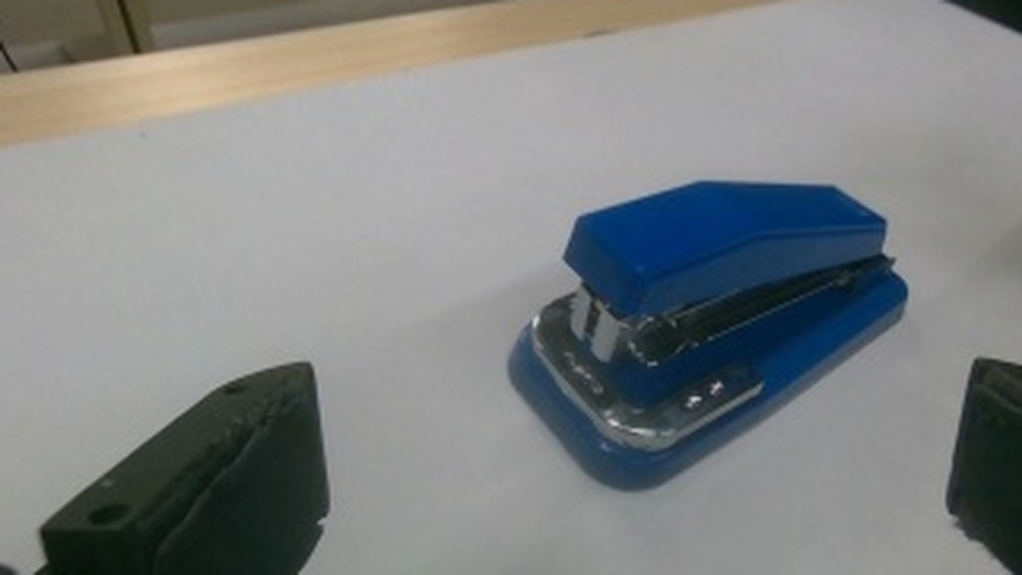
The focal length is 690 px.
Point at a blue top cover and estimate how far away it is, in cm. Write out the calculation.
Position in the image: (712, 239)
Endpoints: (709, 182), (738, 290)
Size in the image = sqrt((738 - 709)^2 + (290 - 182)^2) = 112 px
True size: about 2.7 cm
Distance = focal length * true size / size in the image = 690 * 2.7 / 112 = 16.6 cm
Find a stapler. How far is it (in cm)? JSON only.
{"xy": [741, 287], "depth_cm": 17.1}
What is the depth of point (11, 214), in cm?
21.0
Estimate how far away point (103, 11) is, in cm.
111.6
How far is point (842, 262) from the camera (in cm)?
20.2
